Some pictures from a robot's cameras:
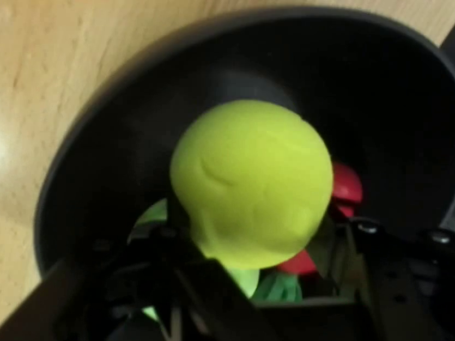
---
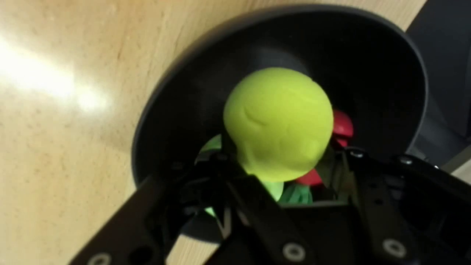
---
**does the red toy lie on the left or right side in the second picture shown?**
right

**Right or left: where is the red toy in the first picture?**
right

